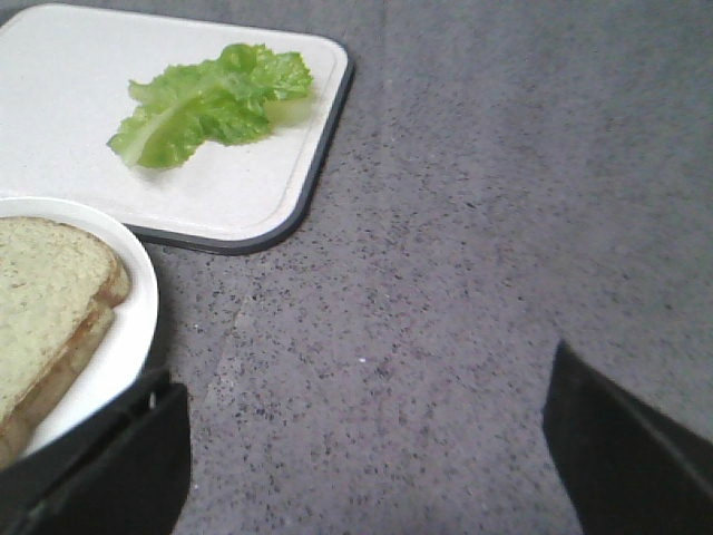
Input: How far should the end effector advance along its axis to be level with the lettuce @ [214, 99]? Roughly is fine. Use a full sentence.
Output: The along-axis distance from the fingertips to the lettuce @ [214, 99] works out to 0.30 meters.
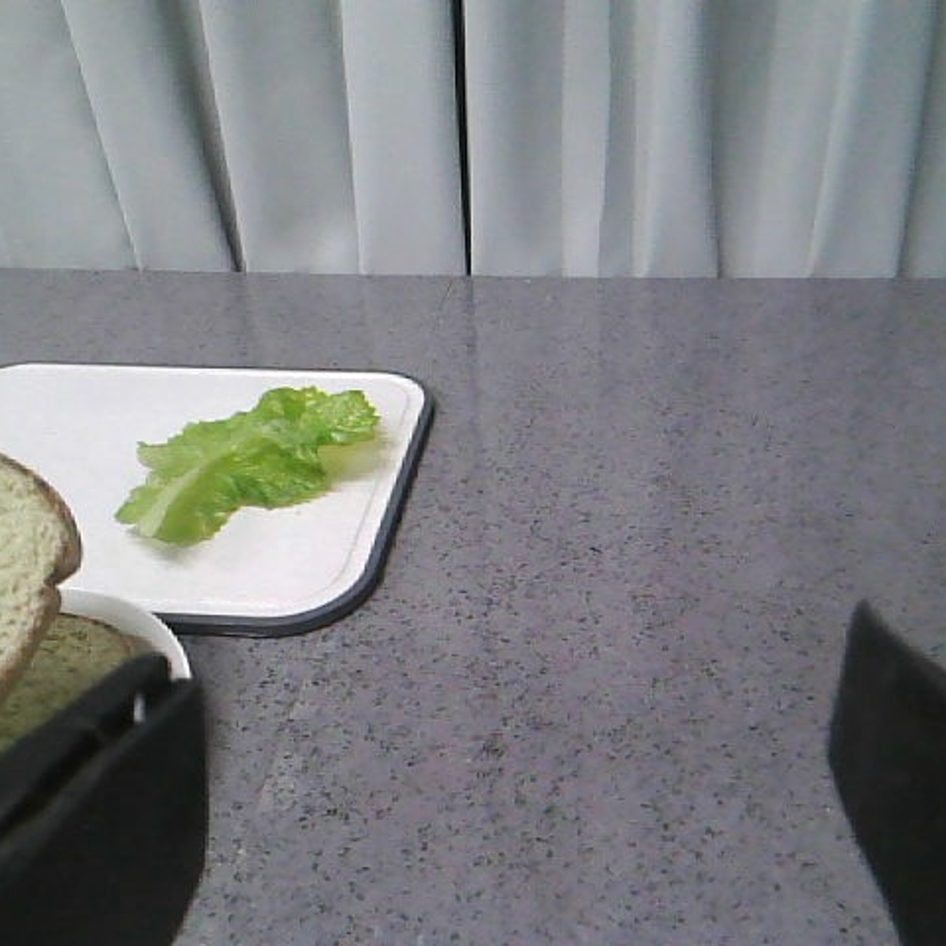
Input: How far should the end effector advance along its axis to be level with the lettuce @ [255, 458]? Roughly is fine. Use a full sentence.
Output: The along-axis distance from the fingertips to the lettuce @ [255, 458] works out to 0.39 meters.
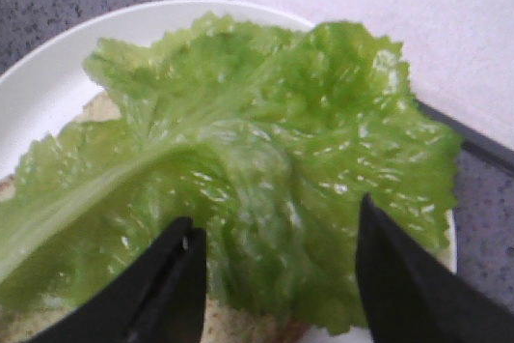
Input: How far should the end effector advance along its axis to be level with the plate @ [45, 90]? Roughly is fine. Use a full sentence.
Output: The along-axis distance from the fingertips to the plate @ [45, 90] works out to 0.09 meters.
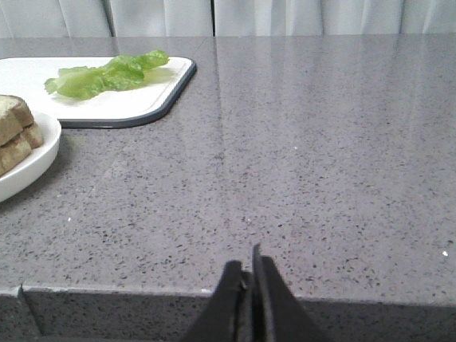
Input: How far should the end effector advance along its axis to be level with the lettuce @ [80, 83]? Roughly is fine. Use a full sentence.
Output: The along-axis distance from the fingertips to the lettuce @ [80, 83] works out to 0.34 meters.
